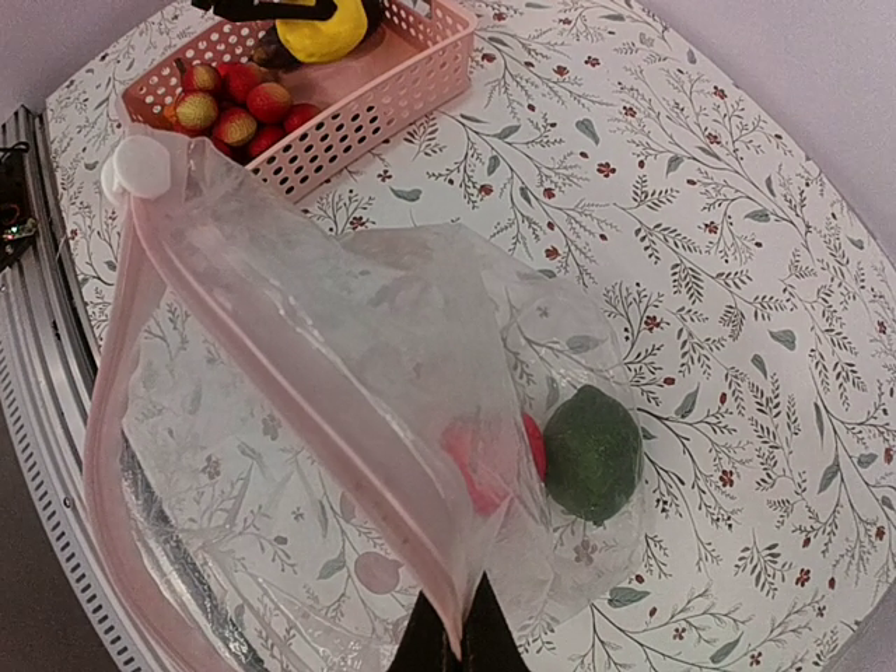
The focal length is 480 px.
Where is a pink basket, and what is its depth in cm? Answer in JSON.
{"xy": [409, 69], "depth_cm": 33.3}
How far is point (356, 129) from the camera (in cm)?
35.9
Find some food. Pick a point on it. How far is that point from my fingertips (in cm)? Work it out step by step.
Where the fingertips would meet: at (456, 576), depth ≈ 9.3 cm
Food: at (592, 437), depth ≈ 27.3 cm
Ahead = object depth - fingertip depth = 27.3 - 9.3 = 18.0 cm
Right of the fingertips ≈ 8.4 cm
Down from the fingertips ≈ 1.0 cm
Total distance = √(ahead² + right² + down²) = √(18.0² + 8.4² + 1.0²) = 19.9 cm
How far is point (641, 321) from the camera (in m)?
0.353
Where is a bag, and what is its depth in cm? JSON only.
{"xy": [333, 510], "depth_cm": 33.1}
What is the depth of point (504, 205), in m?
0.382
